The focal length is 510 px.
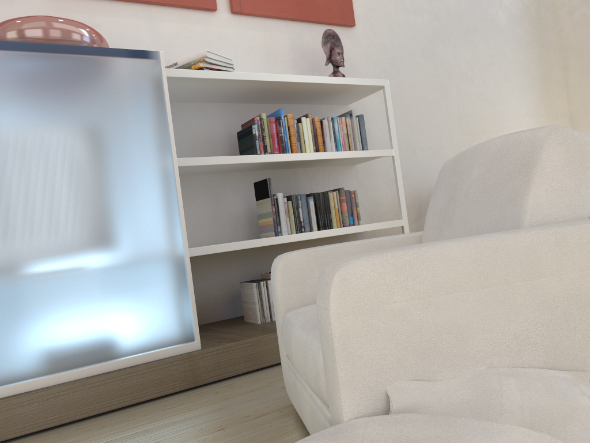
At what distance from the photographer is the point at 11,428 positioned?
193 cm

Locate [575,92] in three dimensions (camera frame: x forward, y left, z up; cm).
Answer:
(513, -282, 130)

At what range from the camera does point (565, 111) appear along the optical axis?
5.18 meters

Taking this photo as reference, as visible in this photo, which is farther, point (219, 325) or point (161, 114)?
point (219, 325)

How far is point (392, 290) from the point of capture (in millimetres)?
1104

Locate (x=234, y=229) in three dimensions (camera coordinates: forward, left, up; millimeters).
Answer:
(3231, 381, -49)

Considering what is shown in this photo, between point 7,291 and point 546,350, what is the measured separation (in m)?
1.88

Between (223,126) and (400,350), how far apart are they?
242 centimetres

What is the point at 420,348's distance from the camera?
1.11 metres

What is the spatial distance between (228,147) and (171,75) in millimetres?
718

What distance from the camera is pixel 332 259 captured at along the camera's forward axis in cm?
189

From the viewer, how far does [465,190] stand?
165 centimetres

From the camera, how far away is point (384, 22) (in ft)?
13.2

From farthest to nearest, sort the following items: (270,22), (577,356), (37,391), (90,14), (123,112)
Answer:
(270,22) → (90,14) → (123,112) → (37,391) → (577,356)

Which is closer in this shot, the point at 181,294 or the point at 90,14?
the point at 181,294

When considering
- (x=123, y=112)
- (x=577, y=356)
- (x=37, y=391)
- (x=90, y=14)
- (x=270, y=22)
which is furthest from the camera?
(x=270, y=22)

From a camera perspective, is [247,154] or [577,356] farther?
[247,154]

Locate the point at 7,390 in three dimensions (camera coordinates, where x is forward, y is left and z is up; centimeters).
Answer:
(196, 110, -65)

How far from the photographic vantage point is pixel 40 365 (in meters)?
2.02

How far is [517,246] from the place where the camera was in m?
1.16

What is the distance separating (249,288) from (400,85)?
2.16m

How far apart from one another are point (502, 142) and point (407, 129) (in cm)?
257

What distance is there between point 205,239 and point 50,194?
1151mm
